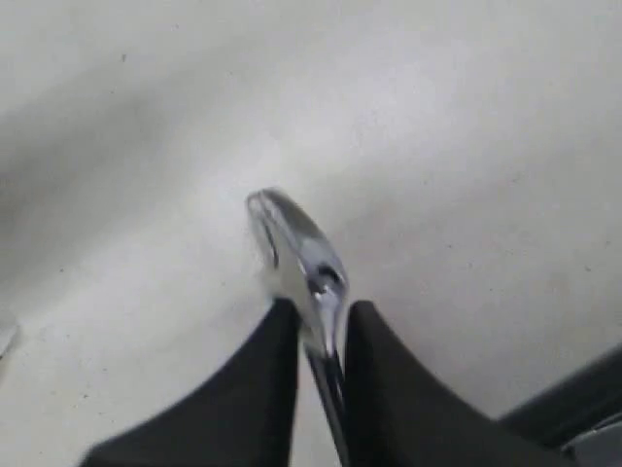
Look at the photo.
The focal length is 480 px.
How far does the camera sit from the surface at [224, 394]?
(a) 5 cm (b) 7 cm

b

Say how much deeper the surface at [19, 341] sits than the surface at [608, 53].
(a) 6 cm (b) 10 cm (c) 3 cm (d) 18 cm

c

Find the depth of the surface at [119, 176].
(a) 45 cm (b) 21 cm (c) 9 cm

b

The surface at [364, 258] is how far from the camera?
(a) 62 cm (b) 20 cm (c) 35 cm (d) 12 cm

b

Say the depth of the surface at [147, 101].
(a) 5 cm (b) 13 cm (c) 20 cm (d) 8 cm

c

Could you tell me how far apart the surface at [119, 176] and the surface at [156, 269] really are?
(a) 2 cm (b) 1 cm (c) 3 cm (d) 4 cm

d

